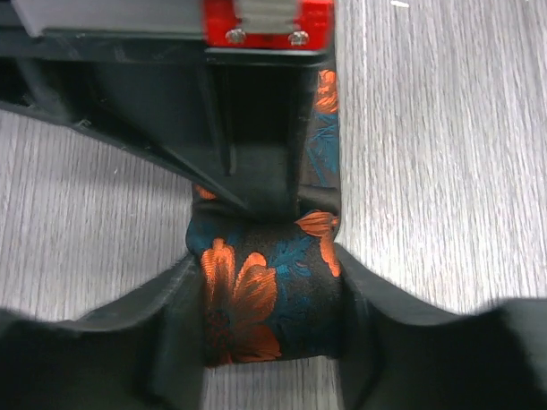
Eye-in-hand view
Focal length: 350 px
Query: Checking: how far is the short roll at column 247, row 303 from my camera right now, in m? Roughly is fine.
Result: 0.11 m.
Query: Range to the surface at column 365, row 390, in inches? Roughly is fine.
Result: 3 in.
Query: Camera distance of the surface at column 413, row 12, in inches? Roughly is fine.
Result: 7 in.
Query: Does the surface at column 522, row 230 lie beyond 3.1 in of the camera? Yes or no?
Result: Yes.
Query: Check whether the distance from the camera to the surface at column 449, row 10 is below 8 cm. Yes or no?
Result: No.
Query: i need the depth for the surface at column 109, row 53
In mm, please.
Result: 62 mm.
